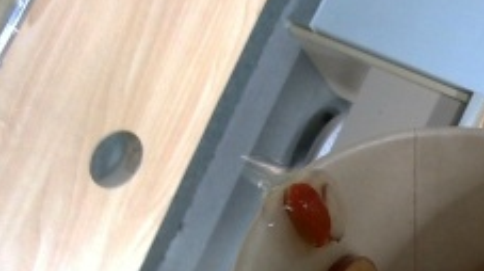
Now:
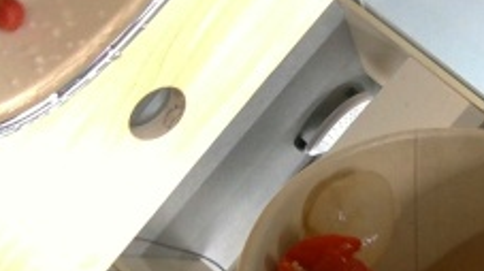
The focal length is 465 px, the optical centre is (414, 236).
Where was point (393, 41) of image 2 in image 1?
[352, 56]
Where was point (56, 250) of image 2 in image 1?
out of view
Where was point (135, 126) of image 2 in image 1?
[101, 178]
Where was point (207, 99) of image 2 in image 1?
[162, 136]
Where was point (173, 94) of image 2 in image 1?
[128, 139]
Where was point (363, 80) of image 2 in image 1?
[336, 102]
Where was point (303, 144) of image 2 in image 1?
hidden
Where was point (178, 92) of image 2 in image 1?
[131, 135]
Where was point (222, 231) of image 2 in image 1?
out of view
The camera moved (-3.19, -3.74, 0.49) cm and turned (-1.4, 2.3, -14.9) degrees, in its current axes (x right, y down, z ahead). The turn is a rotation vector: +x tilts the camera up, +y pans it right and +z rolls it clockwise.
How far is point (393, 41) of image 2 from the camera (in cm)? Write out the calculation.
Same point in image 1: (352, 56)
Lens distortion: small
With the camera's turn undone = (352, 56) rotated by (1.4, -2.3, 14.9) degrees = (383, 30)
Parallax in y = 30 - 41 = -11 px
Pixels from centre = 30 - 236 = -206 px
Depth = (focal length * move down - pixels from centre * move ahead) / parallax = (465 * (-3.74) - (-206) * 0.49) / (-11) = (-1739.1 - (-100.94)) / (-11) = -1638.16 / (-11) = 148.9 cm
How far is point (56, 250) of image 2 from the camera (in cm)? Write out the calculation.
Same point in image 1: out of view, so can't triangulate
Depth ~ 36.3 cm
